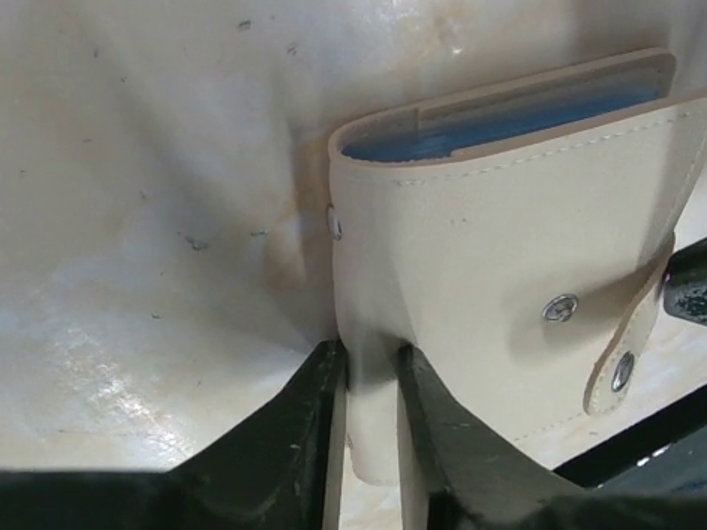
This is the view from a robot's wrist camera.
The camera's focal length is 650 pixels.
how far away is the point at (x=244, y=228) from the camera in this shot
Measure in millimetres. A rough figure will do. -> 121
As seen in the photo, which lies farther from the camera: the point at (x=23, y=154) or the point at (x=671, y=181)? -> point at (x=671, y=181)
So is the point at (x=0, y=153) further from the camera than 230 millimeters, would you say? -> nope
